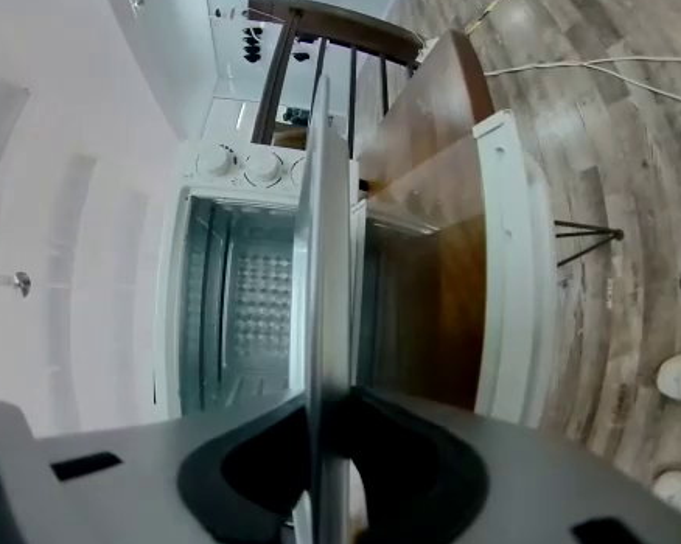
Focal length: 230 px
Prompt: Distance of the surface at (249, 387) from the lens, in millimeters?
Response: about 427 mm

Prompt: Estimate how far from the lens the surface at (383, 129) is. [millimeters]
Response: about 297 mm

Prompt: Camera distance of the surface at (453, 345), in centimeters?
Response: about 15.0 cm

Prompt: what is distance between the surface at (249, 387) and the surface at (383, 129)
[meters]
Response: about 0.514 m

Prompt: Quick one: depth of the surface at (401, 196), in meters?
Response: about 0.229 m

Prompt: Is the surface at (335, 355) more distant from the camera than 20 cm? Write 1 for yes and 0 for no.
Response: 0

